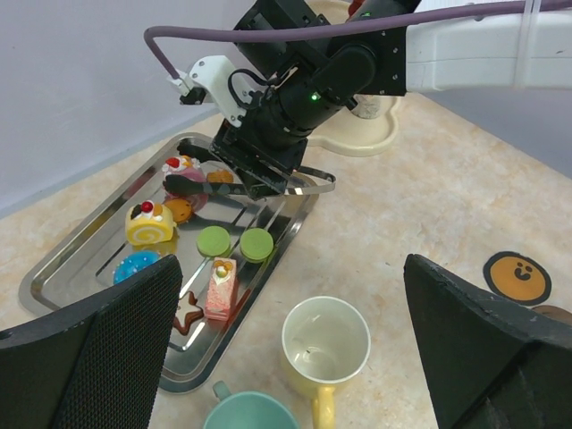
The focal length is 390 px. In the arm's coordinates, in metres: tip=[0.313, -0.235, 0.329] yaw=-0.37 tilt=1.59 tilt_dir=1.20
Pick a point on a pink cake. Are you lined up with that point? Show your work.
Pink cake: at (184, 170)
Spot straight below the gripper: below the image
Gap right in the image ≈ -0.139 m
Gap up in the image ≈ 0.314 m
Image right, in the arm's axes = (cos(yaw), sin(yaw)) = (cos(-0.37), sin(-0.37)) = (0.932, -0.362)
Image up, in the arm's axes = (-sin(yaw), cos(yaw)) = (0.362, 0.932)
Move = gap right · image right + gap up · image up = -0.139 · (0.932, -0.362) + 0.314 · (0.362, 0.932) = (-0.016, 0.343) m
Target = tip + move = (0.313, -0.235) + (-0.016, 0.343) = (0.297, 0.108) m
Length of the move = √((-0.016)² + 0.343²) = 0.343 m
Lined up (within 0.02 m)? 0.343 ≥ 0.02, so no
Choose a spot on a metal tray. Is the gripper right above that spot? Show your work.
Metal tray: at (71, 256)
Spot straight below the gripper: below the image
Gap right in the image ≈ -0.269 m
Gap up in the image ≈ 0.199 m
Image right, in the arm's axes = (cos(yaw), sin(yaw)) = (cos(-0.37), sin(-0.37)) = (0.932, -0.362)
Image up, in the arm's axes = (-sin(yaw), cos(yaw)) = (0.362, 0.932)
Move = gap right · image right + gap up · image up = -0.269 · (0.932, -0.362) + 0.199 · (0.362, 0.932) = (-0.179, 0.283) m
Target = tip + move = (0.313, -0.235) + (-0.179, 0.283) = (0.134, 0.048) m
Length of the move = √((-0.179)² + 0.283²) = 0.335 m
Lined up (within 0.02 m)? 0.335 ≥ 0.02, so no
